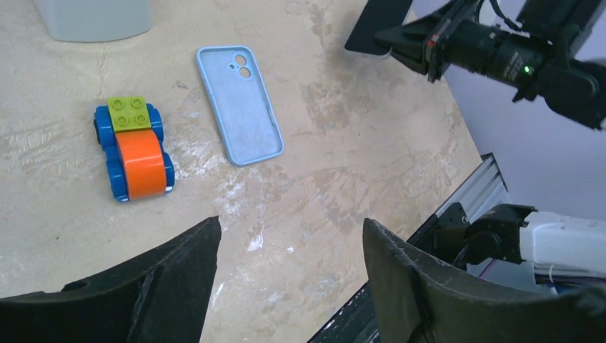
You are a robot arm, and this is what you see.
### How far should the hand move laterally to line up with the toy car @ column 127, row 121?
0.158 m to the left, approximately.

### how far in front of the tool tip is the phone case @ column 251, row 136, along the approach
About 0.214 m along the axis.

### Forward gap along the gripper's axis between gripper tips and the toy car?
The toy car: 0.143 m.

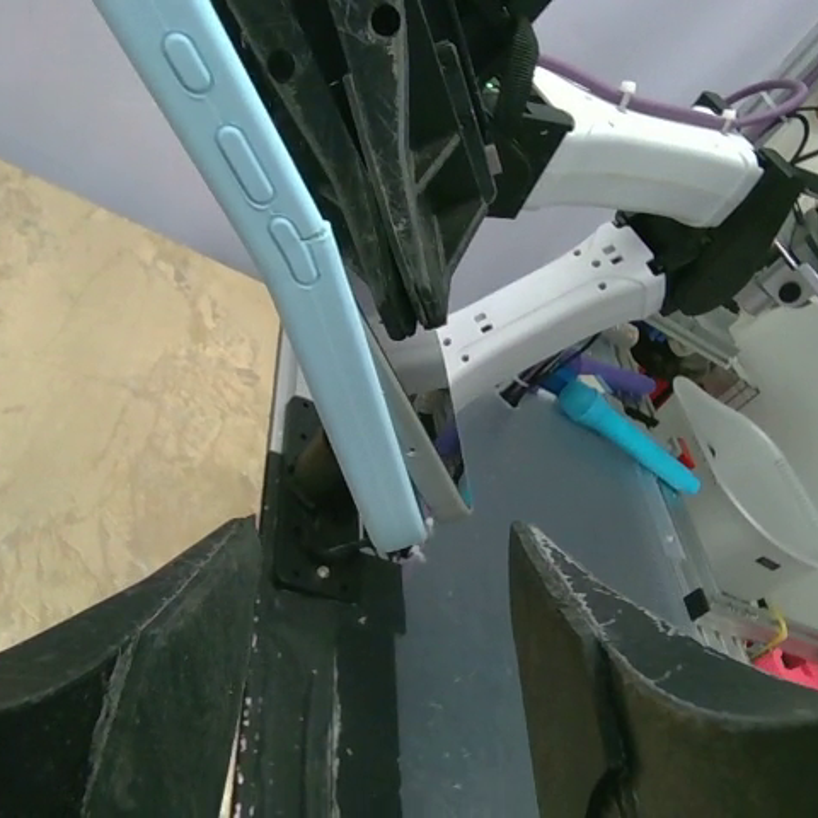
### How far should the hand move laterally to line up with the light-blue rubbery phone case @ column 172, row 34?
0.023 m to the left, approximately.

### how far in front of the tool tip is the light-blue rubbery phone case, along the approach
About 0.016 m along the axis.

